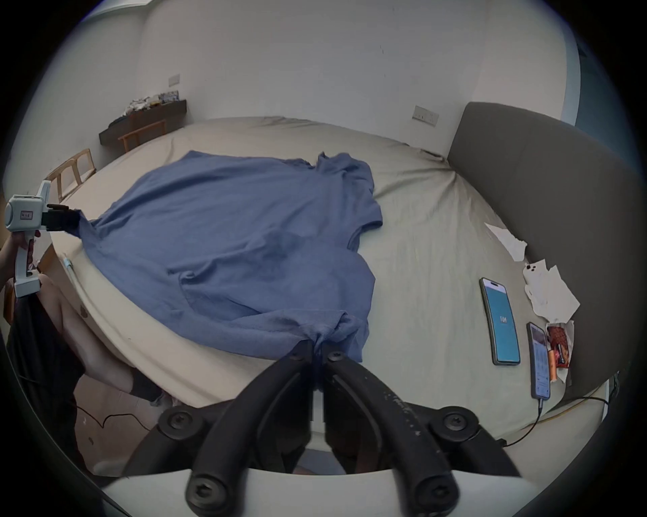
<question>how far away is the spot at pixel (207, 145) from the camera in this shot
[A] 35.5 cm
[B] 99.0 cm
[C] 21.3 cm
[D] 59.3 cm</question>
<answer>D</answer>
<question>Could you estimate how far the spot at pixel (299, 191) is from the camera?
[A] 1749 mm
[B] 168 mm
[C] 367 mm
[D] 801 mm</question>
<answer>C</answer>
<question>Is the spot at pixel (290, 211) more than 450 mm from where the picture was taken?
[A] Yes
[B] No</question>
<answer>B</answer>
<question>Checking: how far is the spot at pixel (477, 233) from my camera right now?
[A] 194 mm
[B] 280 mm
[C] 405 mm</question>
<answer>C</answer>
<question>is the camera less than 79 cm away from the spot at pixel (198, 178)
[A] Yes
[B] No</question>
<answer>A</answer>
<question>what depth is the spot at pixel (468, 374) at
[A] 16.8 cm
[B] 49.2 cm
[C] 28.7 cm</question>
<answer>A</answer>
